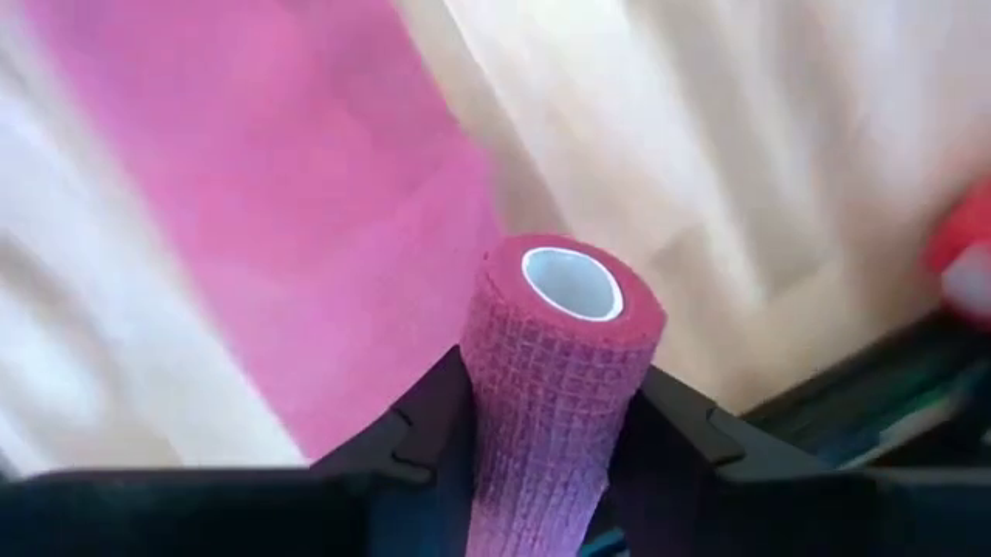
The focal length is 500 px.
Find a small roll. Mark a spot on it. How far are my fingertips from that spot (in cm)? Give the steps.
Where the fingertips would meet: at (541, 359), depth ~ 10.9 cm
Small roll: at (561, 372), depth ~ 7.1 cm
Ahead = object depth - fingertip depth = 7.1 - 10.9 = -3.8 cm
Right of the fingertips ~ -0.1 cm
Down from the fingertips ~ -0.5 cm
Distance = sqrt(ahead**2 + right**2 + down**2) = sqrt((-3.8)**2 + (-0.1)**2 + (-0.5)**2) = 3.8 cm
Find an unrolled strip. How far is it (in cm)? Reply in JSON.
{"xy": [310, 201], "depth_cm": 17.7}
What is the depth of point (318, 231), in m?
0.18
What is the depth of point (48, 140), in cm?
16.6
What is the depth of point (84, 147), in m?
0.17
